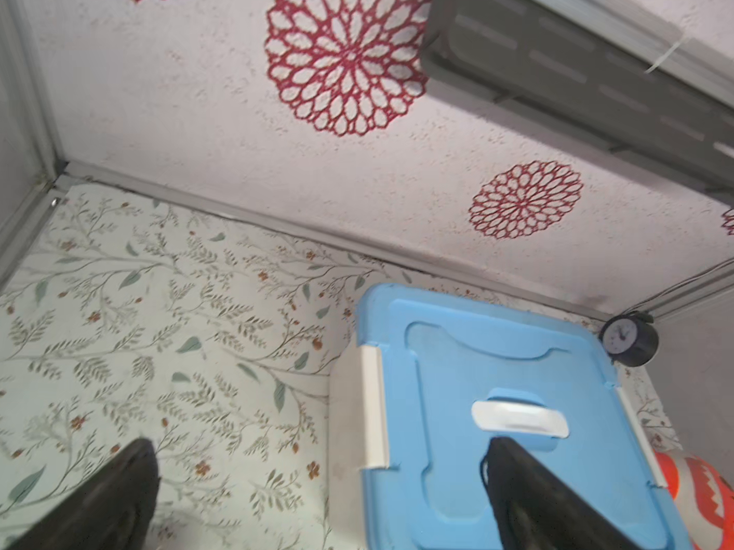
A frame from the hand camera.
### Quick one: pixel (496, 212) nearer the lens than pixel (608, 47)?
No.

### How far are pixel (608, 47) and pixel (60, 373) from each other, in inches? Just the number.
26.7

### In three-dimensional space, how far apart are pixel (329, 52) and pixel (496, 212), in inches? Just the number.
15.1

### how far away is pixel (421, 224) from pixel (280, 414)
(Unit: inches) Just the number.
15.3

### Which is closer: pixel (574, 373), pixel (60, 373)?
pixel (60, 373)

